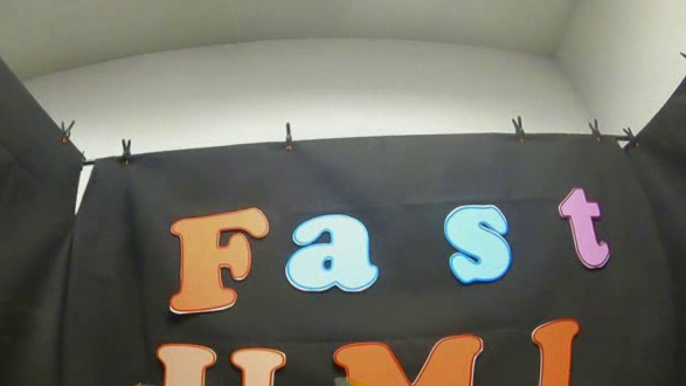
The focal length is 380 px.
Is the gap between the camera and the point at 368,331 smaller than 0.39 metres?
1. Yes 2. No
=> 2.
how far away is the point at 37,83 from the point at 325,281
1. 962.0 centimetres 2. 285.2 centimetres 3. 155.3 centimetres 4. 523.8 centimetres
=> 2.
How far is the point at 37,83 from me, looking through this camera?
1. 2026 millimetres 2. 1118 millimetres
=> 1.
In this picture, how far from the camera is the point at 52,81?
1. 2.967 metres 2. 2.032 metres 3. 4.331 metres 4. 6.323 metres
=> 2.
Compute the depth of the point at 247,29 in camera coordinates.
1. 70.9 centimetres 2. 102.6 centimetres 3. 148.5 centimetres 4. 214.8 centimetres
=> 4.
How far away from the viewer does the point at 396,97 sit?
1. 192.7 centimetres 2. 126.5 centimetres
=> 1.
